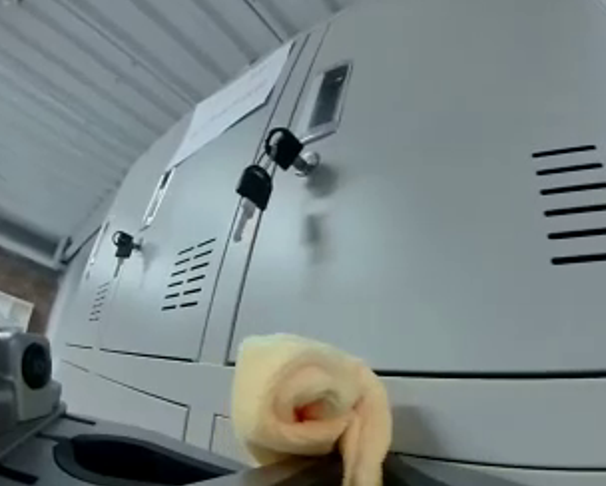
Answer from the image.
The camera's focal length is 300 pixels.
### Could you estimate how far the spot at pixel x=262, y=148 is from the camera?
About 28.2 cm.

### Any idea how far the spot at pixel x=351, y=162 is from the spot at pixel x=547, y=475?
Close to 18.6 cm.

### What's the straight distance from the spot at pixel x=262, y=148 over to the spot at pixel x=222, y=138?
roughly 11.5 cm

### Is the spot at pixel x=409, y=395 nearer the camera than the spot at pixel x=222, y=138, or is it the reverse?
The spot at pixel x=409, y=395, it seems.

